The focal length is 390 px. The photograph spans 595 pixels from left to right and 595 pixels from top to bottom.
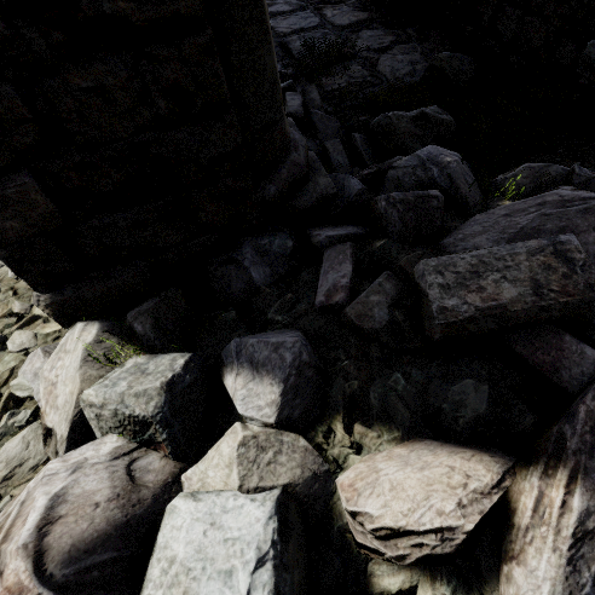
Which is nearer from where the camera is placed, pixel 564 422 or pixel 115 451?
pixel 564 422

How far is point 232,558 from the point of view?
46.0 inches

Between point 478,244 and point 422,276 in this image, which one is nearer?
point 422,276

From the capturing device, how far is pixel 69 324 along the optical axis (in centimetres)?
238

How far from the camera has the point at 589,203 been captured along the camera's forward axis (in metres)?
1.82

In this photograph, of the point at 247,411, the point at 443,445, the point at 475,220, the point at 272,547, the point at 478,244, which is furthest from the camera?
the point at 475,220

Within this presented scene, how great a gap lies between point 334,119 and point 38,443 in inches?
159

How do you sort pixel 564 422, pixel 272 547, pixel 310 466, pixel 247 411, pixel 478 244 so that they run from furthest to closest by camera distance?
pixel 478 244
pixel 247 411
pixel 310 466
pixel 272 547
pixel 564 422

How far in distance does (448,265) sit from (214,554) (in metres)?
1.29

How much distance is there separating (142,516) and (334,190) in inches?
78.0

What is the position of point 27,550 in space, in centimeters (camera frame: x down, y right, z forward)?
(67, -72, 112)

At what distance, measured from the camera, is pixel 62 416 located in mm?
1890

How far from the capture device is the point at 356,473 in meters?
1.32

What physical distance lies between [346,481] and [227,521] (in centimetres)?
39

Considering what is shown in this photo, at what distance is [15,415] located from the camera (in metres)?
2.21

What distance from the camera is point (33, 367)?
7.74ft

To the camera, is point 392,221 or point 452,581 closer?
point 452,581

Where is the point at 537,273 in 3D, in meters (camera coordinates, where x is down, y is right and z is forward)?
(-0.10, 0.94, 1.45)

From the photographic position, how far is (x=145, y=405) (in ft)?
4.99

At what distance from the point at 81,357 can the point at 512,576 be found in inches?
74.6

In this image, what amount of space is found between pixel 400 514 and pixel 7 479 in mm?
1897

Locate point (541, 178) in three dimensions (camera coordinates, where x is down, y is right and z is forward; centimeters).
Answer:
(-93, 190, 285)

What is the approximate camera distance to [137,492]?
55.7 inches
